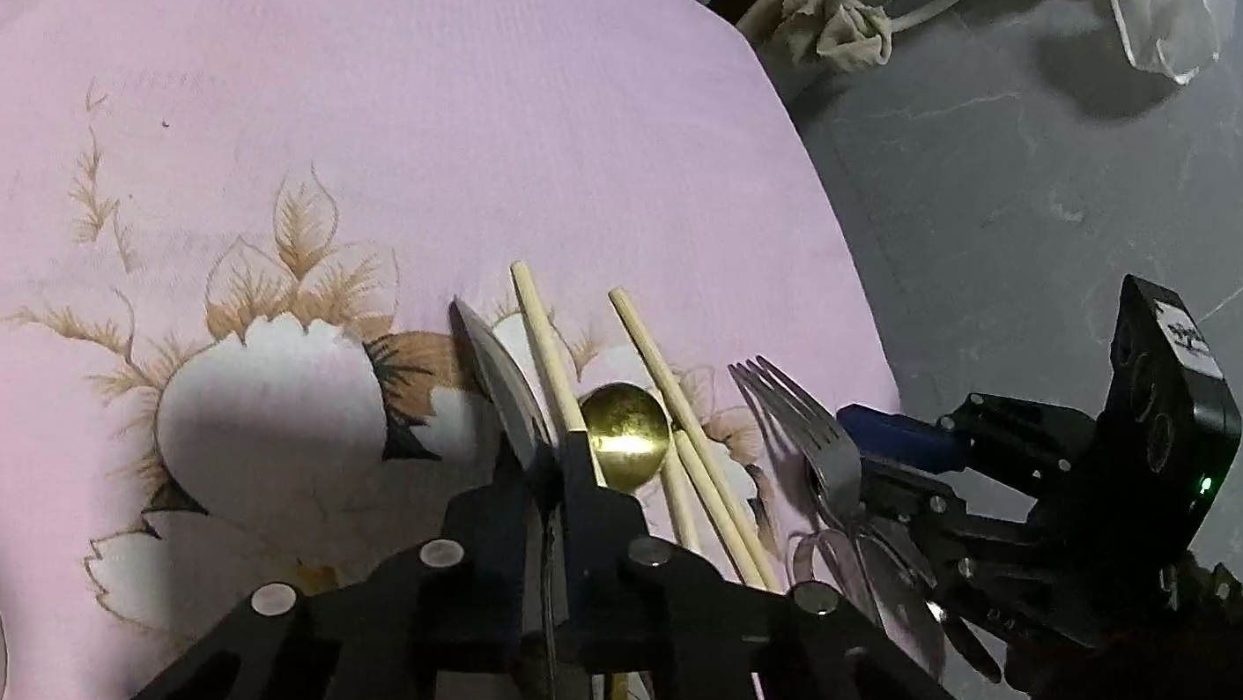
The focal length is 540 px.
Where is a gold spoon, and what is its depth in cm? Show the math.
Pixel: (630, 435)
Edges: (612, 383), (646, 483)
Size in the image = sqrt((646 - 612)^2 + (483 - 383)^2) = 106 px
Physical size ≈ 2.7 cm
Depth = focal length * physical size / size in the image = 540 * 2.7 / 106 = 13.8 cm
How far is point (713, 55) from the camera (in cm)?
29.0
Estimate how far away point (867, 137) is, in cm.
65.8
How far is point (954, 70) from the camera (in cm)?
51.2
